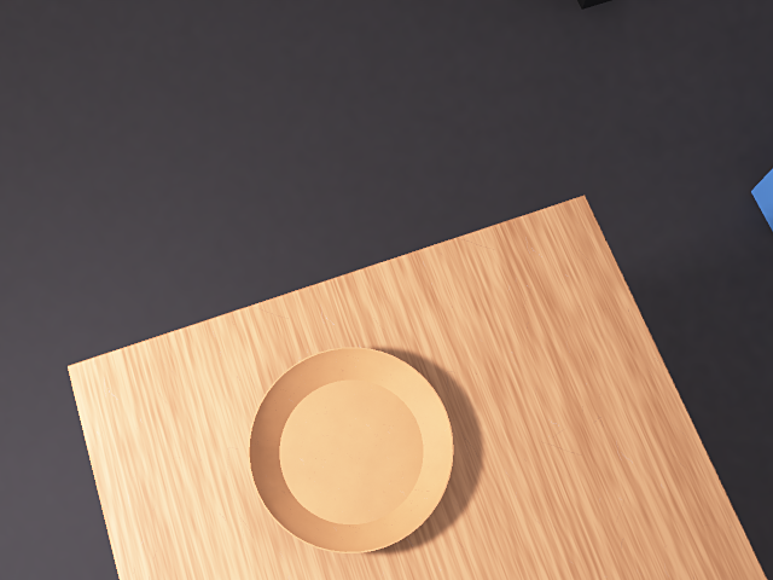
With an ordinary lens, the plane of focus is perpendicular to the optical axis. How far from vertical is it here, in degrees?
71
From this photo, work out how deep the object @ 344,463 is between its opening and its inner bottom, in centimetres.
3
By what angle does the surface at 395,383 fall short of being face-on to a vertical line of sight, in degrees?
41
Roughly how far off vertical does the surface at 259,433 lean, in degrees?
44
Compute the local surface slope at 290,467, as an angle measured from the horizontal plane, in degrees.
0
